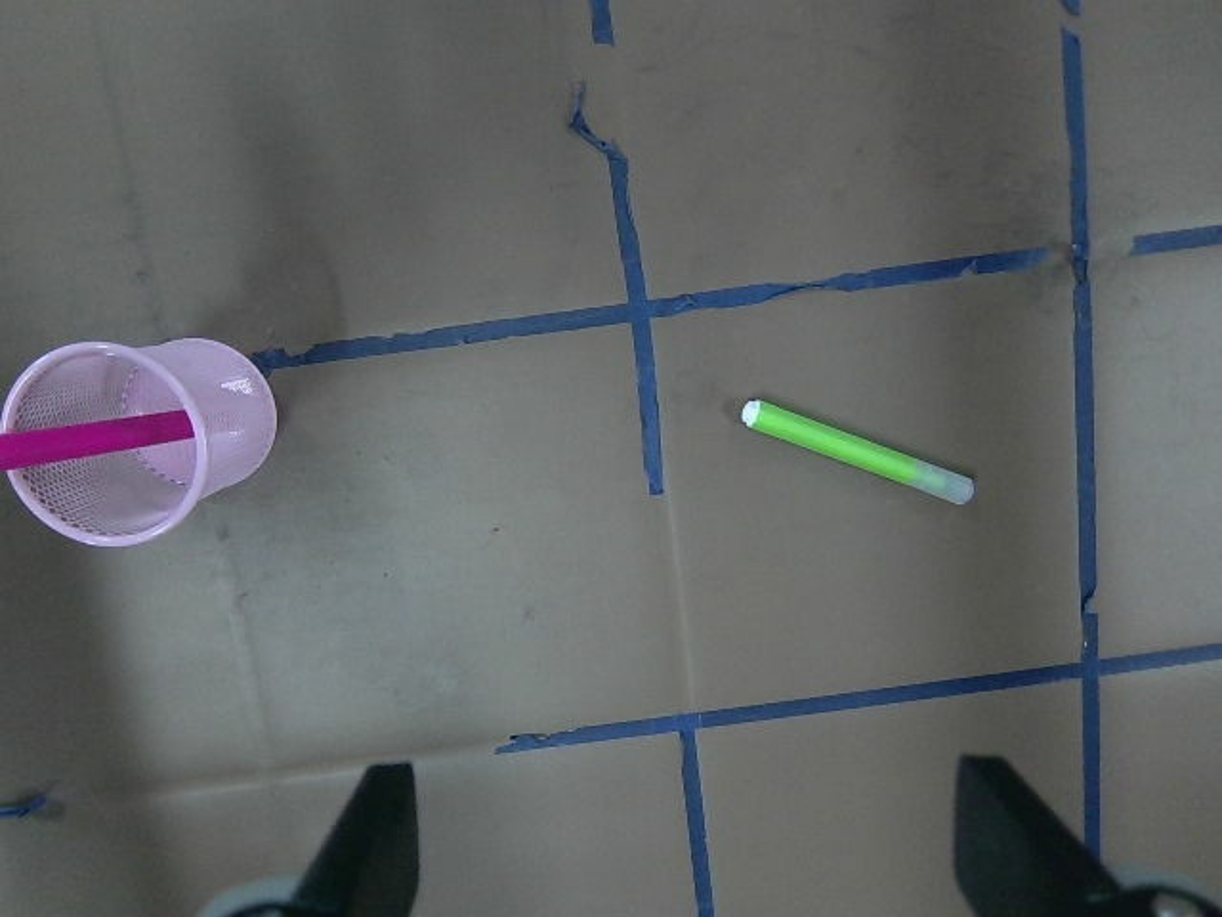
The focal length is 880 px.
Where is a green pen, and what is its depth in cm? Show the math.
Pixel: (766, 419)
Edge pixels: (743, 409), (972, 494)
Size in pixels = √((972 - 743)² + (494 - 409)²) = 244 px
True size ≈ 13.7 cm
Depth = focal length · true size / size in pixels = 880 · 13.7 / 244 = 49.4 cm
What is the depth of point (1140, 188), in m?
0.468
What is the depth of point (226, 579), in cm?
49.6
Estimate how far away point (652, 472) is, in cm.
49.0
